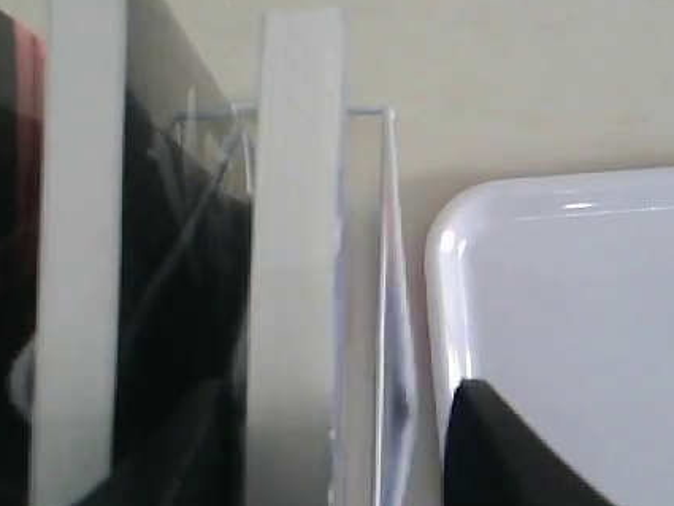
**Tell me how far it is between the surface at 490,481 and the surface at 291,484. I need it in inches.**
About 1.0 inches.

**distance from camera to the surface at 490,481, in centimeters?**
About 9.5 centimeters.

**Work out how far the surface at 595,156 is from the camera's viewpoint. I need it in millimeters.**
About 321 millimeters.

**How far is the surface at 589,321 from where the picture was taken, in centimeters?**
About 31.1 centimeters.

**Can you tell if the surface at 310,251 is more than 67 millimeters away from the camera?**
Yes.

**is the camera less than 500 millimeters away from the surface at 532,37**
Yes.

